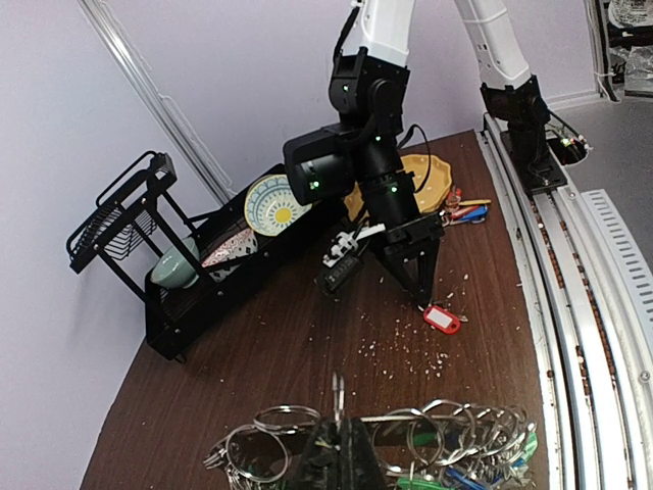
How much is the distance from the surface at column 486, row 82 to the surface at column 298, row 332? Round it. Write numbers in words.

forty-five centimetres

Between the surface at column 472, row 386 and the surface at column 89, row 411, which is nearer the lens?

the surface at column 472, row 386

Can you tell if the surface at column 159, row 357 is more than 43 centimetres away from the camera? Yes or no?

yes

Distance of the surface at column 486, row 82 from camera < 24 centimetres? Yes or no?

no

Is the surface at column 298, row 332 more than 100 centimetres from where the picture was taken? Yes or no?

no

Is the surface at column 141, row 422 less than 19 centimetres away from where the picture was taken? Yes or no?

no

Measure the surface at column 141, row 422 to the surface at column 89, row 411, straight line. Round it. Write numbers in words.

fourteen centimetres

